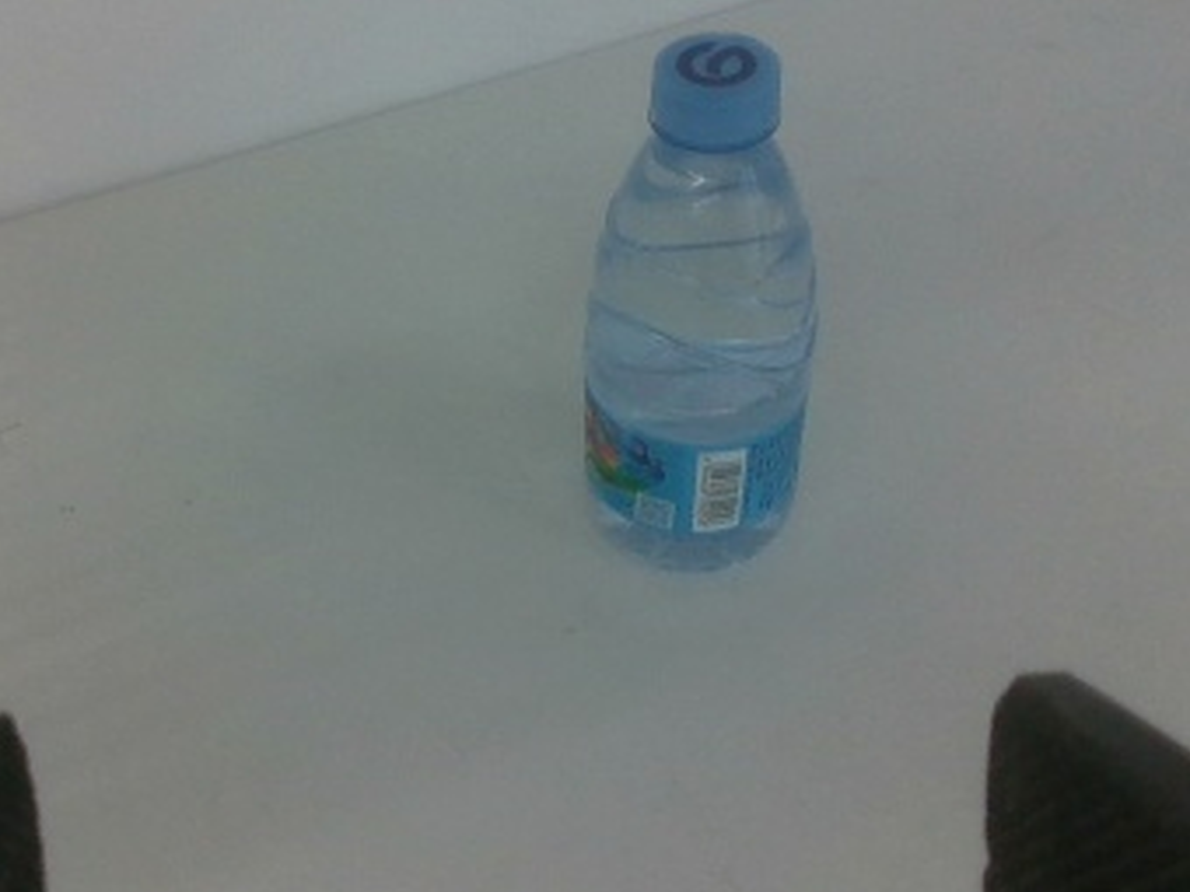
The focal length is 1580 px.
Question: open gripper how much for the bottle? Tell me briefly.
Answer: I'd estimate 0.059 m.

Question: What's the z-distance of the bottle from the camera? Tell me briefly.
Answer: I'd estimate 0.394 m.

